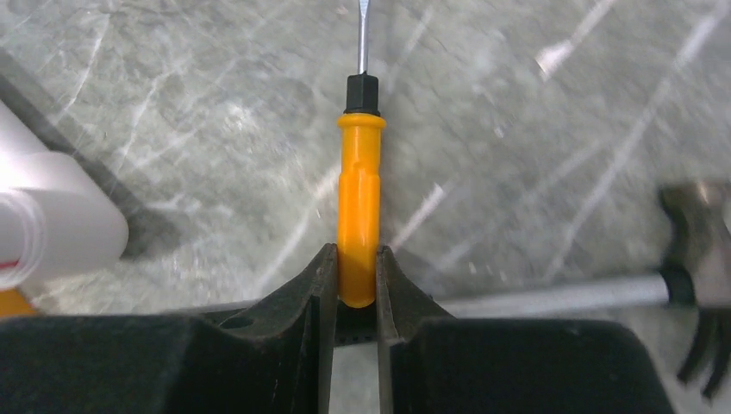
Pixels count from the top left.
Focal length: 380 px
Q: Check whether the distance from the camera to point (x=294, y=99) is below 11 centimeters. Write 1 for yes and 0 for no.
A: 0
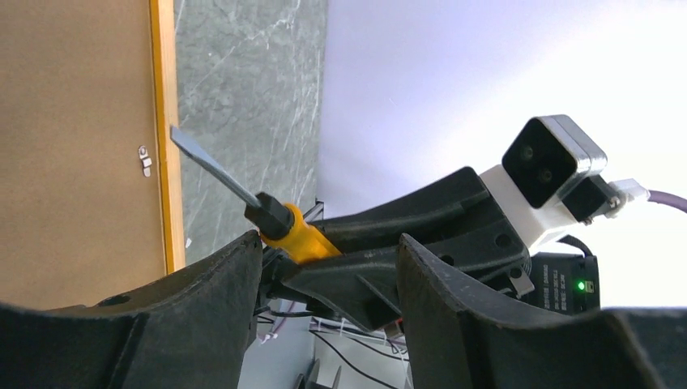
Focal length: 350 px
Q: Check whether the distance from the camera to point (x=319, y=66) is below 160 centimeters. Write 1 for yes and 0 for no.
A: 1
